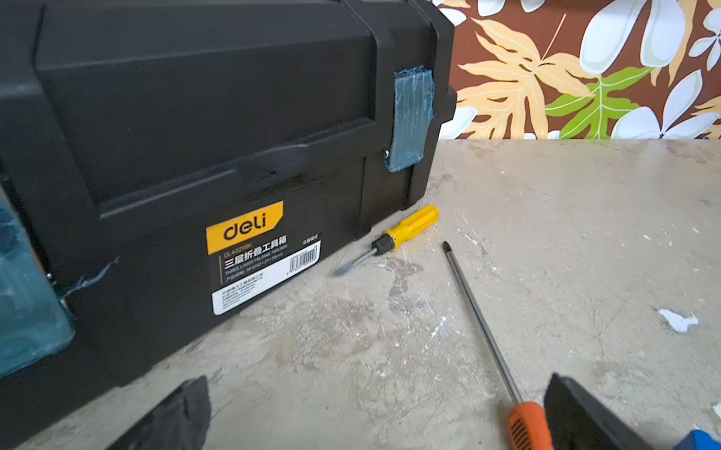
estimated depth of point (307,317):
10.2 inches
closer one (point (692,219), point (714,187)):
point (692,219)
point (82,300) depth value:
6.5 inches
